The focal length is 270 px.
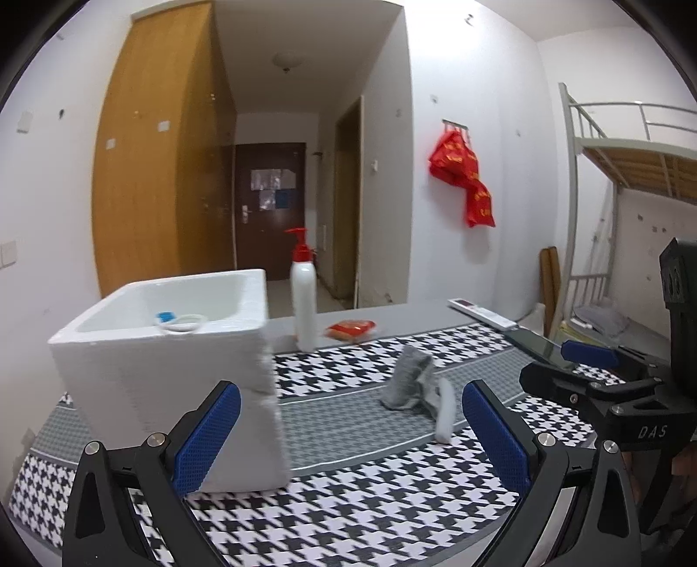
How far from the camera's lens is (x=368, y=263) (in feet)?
6.89

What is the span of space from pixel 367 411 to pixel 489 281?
5.749 ft

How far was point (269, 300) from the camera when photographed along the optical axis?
3014 millimetres

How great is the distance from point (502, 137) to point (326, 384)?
6.640 ft

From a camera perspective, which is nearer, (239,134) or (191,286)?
(191,286)

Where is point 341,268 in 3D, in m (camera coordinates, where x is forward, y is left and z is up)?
(2.996, 0.103, 0.390)

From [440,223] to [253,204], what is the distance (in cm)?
292.3

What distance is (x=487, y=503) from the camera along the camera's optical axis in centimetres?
16.7

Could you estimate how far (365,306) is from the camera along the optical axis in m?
2.25

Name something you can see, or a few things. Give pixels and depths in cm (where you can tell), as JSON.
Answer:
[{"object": "white foam box", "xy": [174, 375], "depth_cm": 13.4}, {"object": "white cord", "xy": [181, 322]}]

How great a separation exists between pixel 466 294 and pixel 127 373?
71.91 inches

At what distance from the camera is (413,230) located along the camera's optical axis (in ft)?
4.72

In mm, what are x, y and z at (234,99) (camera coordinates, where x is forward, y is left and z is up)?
(2445, 1487, 2611)

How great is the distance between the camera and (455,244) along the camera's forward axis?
1548 millimetres

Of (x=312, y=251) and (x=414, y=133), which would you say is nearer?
(x=414, y=133)

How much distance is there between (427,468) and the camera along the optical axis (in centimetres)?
21.8

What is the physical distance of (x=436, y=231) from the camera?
147.9 centimetres

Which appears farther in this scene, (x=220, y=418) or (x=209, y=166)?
(x=209, y=166)
